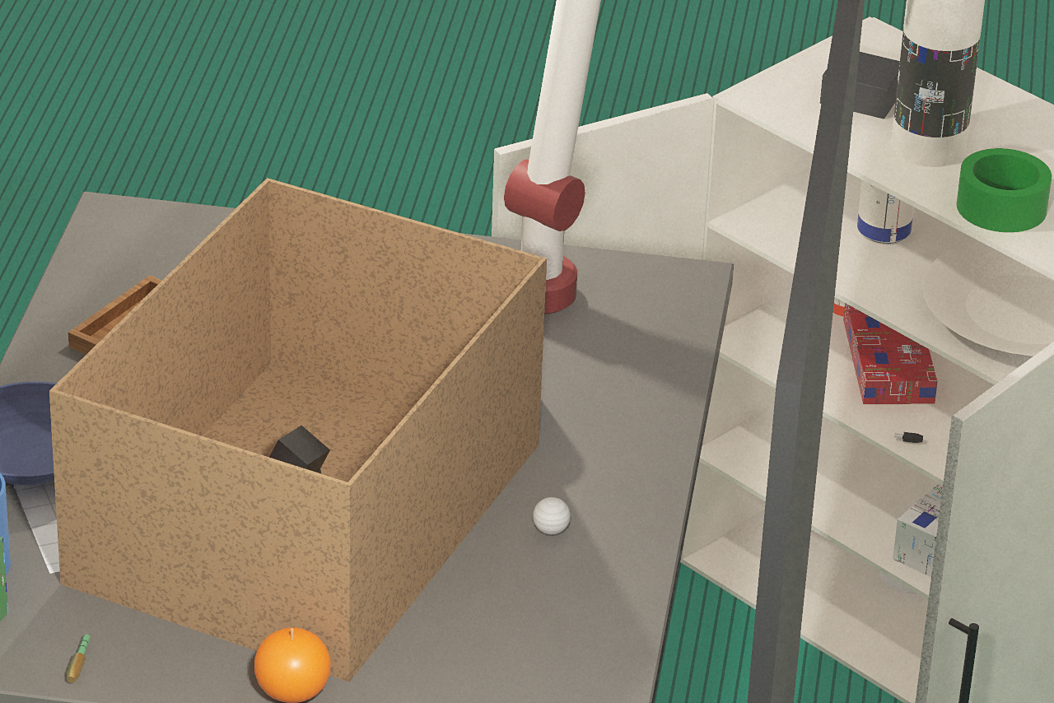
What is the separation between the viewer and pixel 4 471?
3313 mm

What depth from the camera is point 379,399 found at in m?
3.431

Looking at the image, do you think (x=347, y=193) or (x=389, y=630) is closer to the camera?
(x=389, y=630)

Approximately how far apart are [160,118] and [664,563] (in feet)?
7.666

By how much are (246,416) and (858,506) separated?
1.170m

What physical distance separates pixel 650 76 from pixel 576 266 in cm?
194.2

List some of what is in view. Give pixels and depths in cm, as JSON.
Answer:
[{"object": "ball", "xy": [551, 515], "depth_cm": 324.4}, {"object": "plug", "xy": [77, 661], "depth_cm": 307.7}]

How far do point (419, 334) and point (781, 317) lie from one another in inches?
42.60

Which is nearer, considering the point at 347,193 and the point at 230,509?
the point at 230,509

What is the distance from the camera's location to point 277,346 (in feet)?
11.352

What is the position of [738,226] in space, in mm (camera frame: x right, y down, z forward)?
(257, -152, 4210)

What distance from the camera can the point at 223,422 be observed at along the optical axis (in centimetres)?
339.1

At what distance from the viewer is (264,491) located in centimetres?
300.5

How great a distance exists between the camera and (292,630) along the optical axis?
119.18 inches

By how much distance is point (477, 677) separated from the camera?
3095mm

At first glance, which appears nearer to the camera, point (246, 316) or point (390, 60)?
point (246, 316)

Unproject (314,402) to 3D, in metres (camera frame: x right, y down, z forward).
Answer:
(-0.210, 0.051, 3.423)

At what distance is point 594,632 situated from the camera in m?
3.151
